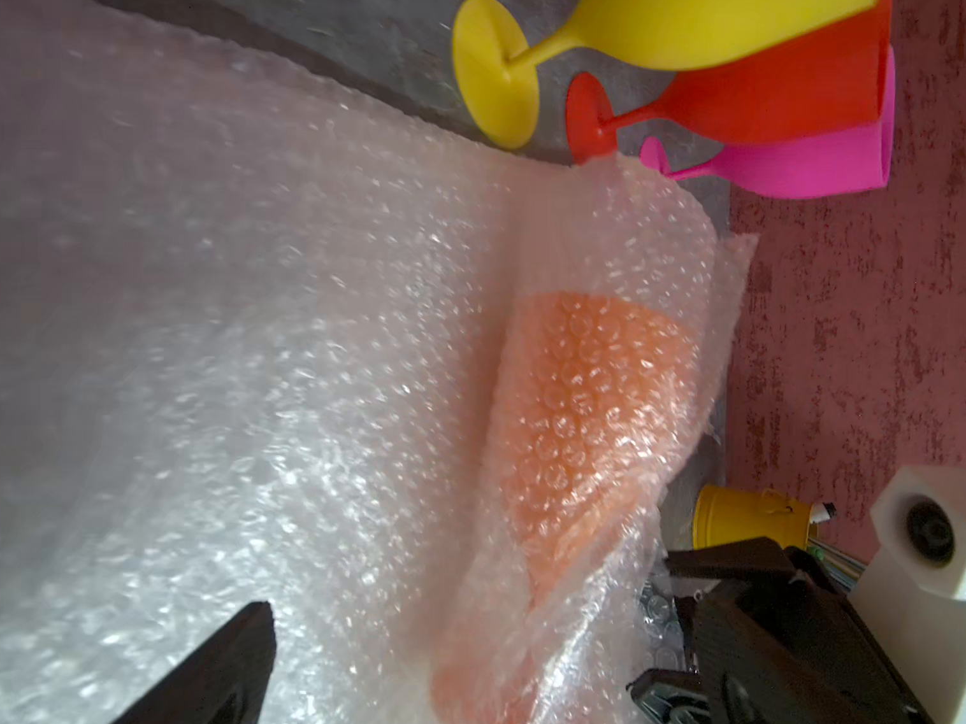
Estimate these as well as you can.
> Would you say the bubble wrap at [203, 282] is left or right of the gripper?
Left
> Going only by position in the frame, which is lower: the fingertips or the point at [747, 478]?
The fingertips
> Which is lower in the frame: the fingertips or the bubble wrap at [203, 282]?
The fingertips
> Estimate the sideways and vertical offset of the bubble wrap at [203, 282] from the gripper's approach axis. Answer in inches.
Left by 3.3 inches, then up by 2.1 inches
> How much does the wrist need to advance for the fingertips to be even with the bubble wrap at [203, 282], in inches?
2.5 inches
